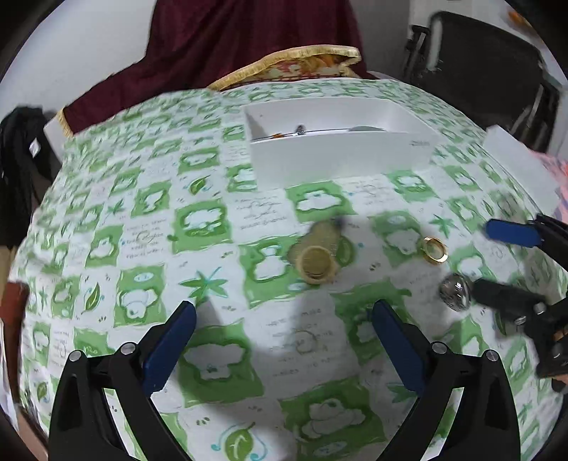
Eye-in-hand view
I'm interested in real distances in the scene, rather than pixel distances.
Between point x=270, y=404 and point x=314, y=273, the distance is 0.075 m.
Looking through the camera, point x=275, y=165 is about 0.155 m away.
In camera coordinates, point x=314, y=273 has a depth of 0.121 m.
As far as I can tell, point x=381, y=338 is 0.094 m from the camera.
